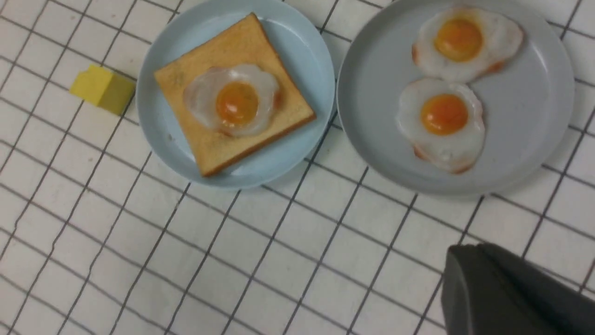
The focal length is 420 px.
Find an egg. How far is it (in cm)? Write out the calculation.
Location: (232, 99)
Opposite edges: (189, 84), (274, 109)
Size in the image = √((274 − 189)² + (109 − 84)²) = 89 px
True size ≈ 8.3 cm
Distance from the camera = focal length × true size ÷ size in the image = 420 × 8.3 ÷ 89 = 39.2 cm
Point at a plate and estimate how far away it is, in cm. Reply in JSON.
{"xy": [162, 130], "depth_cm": 40.8}
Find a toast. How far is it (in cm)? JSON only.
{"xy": [219, 148], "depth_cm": 37.9}
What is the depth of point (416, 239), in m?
0.360
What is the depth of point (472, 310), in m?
0.085
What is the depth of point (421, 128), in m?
0.363
